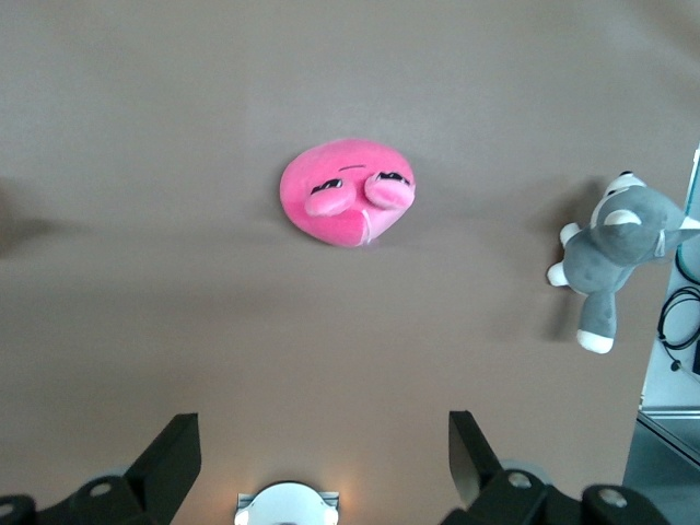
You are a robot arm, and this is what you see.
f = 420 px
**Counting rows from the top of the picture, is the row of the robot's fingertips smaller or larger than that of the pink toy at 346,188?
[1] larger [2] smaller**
[1]

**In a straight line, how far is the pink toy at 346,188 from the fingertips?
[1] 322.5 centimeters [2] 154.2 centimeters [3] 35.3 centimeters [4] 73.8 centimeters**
[3]

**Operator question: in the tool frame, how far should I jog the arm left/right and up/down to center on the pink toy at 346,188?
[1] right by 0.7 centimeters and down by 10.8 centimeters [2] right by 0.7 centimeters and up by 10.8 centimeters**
[2]

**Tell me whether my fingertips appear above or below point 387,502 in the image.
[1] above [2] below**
[1]

